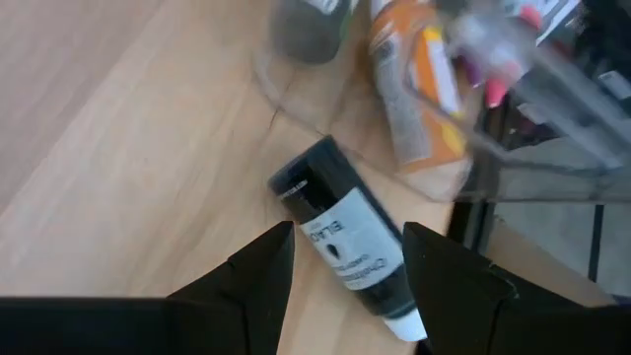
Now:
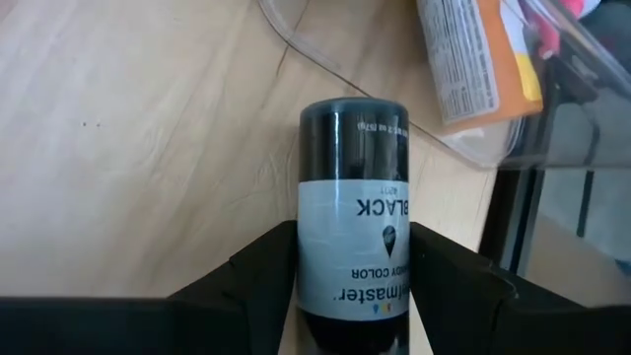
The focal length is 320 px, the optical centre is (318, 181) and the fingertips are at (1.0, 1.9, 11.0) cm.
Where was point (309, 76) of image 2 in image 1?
[293, 129]
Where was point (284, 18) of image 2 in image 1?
[277, 90]
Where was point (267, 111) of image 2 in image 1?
[263, 150]
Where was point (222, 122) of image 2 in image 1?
[230, 158]
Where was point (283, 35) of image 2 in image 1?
[274, 102]
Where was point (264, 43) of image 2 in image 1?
[261, 107]
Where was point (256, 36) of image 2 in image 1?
[256, 103]
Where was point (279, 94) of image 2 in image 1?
[271, 140]
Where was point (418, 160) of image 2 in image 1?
[380, 192]
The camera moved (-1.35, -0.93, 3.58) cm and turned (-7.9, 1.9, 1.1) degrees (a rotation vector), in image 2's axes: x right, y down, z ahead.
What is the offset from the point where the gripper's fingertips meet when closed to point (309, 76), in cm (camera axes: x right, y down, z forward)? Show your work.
Match in image 1: (293, 129)
Lens distortion: small
With the camera's turn undone = (293, 129) rotated by (7.9, -1.9, -1.1) degrees = (280, 83)
Shift in x = 280 − 309 = -29 px
Pixels from centre = 280 − 318 = -38 px
Depth = (focal length × move right − pixels from centre × move ahead) / shift = (320 × (-1.35) − (-38) × 3.58) / (-29) = (-432 − (-136.04)) / (-29) = -295.96 / (-29) = 10.2 cm
Right of the camera = (x − centre x) × depth / focal length = (309 − 318) × 10.2 / 320 = -0.3 cm
Down from the camera = (y − centre y) × depth / focal length = (76 − 181) × 10.2 / 320 = -3.3 cm
From the fingertips = (right, down, depth) − fingertips = (-0.3, -3.3, 10.2) − (1.0, 1.9, 11.0) = (-1.3, -5.2, -0.8) cm
Is that point where the fingertips would close? no
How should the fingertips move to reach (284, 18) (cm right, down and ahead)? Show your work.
Match in image 1: (277, 90)
Lens distortion: small
With the camera's turn undone = (277, 90) rotated by (7.9, -1.9, -1.1) degrees = (261, 40)
Shift in x = 261 − 284 = -23 px
Pixels from centre = 261 − 318 = -57 px
Depth = (focal length × move right − pixels from centre × move ahead) / shift = (320 × (-1.35) − (-57) × 3.58) / (-23) = (-432 − (-204.06)) / (-23) = -227.94 / (-23) = 9.9 cm
Right of the camera = (x − centre x) × depth / focal length = (284 − 318) × 9.9 / 320 = -1.1 cm
Down from the camera = (y − centre y) × depth / focal length = (18 − 181) × 9.9 / 320 = -5.0 cm
From the fingertips = (right, down, depth) − fingertips = (-1.1, -5.0, 9.9) − (1.0, 1.9, 11.0) = (-2.1, -6.9, -1.1) cm
Is that point where the fingertips would close? no
